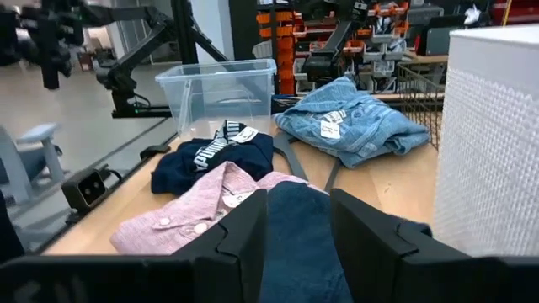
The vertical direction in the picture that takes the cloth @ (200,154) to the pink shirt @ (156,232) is down.
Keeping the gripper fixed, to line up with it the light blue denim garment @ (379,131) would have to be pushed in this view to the left.
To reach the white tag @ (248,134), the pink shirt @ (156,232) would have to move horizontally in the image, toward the right.
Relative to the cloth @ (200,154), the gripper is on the right.
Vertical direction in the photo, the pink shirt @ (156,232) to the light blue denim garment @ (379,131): up.
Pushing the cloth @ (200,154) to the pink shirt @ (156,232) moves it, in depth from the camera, closer
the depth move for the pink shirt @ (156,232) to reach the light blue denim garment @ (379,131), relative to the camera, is farther
